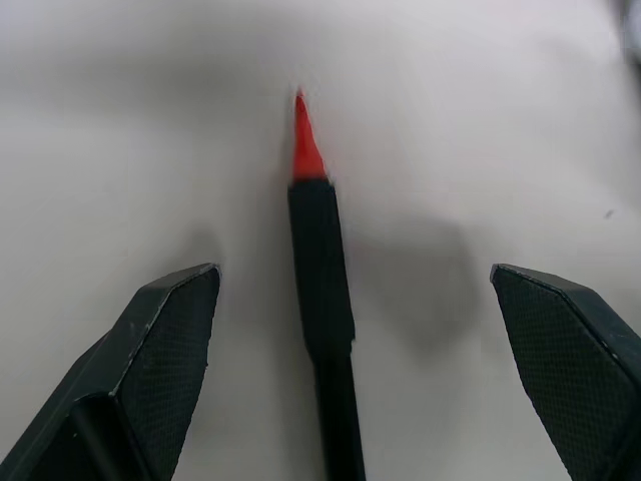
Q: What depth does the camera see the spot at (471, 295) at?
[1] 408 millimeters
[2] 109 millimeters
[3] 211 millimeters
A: 2
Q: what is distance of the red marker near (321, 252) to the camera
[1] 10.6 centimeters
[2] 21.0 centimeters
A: 1
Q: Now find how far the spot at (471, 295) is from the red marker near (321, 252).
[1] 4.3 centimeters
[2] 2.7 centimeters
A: 1
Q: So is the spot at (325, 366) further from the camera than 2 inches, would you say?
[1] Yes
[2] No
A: 1
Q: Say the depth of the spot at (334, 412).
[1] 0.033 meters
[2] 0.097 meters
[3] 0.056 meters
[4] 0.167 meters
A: 2
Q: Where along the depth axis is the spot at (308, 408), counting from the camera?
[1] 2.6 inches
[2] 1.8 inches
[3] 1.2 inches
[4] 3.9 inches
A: 4
